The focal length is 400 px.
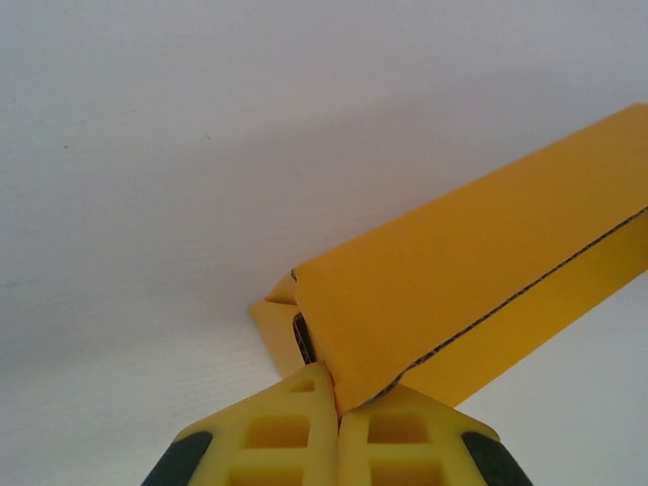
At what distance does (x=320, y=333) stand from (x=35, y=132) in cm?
17.1

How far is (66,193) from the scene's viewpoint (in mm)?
176

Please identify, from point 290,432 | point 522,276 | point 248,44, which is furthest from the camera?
point 248,44

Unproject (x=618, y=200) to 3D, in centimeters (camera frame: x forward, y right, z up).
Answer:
(10.8, 8.2, 1.2)

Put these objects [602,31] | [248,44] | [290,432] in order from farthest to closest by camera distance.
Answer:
[602,31]
[248,44]
[290,432]

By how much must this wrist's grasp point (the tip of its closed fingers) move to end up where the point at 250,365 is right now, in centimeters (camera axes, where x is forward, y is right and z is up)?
(9.2, -3.5, -2.2)

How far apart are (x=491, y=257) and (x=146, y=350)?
14.8 centimetres

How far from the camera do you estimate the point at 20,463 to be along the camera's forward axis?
0.152 m

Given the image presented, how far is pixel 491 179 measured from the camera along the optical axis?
0.390 ft

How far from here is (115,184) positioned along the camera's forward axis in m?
0.182

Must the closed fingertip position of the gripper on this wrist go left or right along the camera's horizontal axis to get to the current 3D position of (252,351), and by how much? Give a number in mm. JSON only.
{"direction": "left", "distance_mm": 34}

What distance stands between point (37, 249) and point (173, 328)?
6.7 centimetres

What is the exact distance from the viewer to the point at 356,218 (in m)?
0.211

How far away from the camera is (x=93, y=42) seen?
189 millimetres

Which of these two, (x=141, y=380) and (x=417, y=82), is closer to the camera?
(x=141, y=380)

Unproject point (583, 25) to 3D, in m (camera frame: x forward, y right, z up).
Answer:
(0.281, 0.188, 0.155)

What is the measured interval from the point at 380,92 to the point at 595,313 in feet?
0.594

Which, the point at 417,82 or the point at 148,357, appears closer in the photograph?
the point at 148,357

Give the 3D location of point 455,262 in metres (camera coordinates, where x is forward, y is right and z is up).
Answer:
(0.097, 0.033, -0.005)

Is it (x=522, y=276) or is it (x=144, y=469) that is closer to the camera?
(x=522, y=276)

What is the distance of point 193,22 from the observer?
20.4cm

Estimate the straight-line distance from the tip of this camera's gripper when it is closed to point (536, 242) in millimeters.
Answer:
64

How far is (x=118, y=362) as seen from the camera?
0.559 feet

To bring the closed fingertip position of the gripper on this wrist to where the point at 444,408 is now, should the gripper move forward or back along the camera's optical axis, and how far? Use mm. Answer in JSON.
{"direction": "back", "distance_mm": 22}

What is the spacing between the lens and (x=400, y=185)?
0.222 meters

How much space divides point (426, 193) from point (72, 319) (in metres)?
0.186
